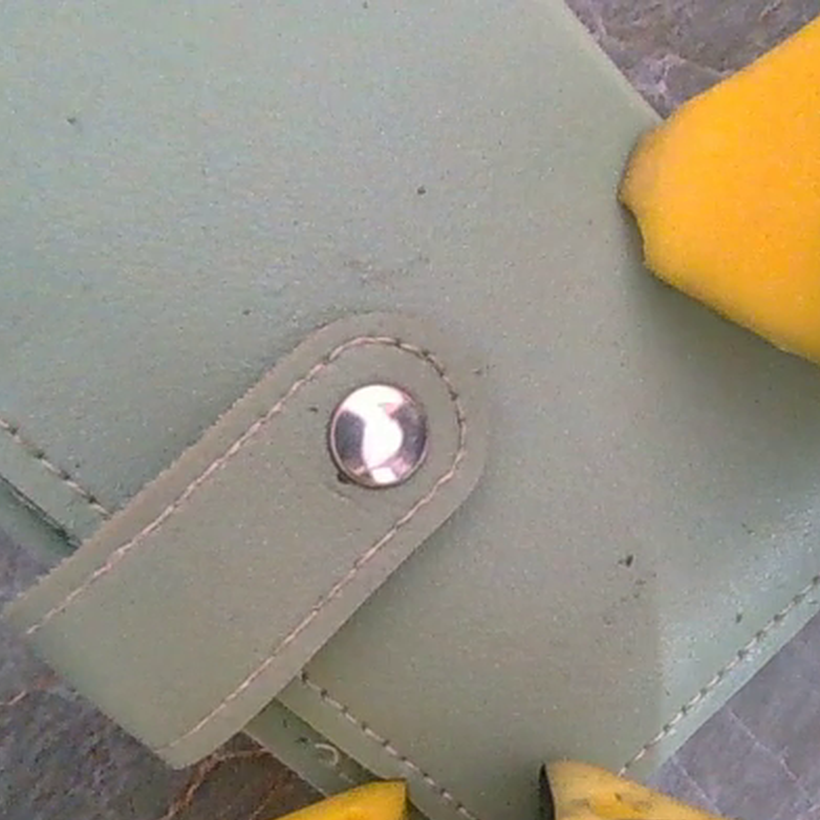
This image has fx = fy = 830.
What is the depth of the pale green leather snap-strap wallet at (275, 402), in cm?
8.3
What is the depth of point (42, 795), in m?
0.086
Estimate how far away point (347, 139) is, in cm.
8.0
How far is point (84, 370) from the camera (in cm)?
7.5
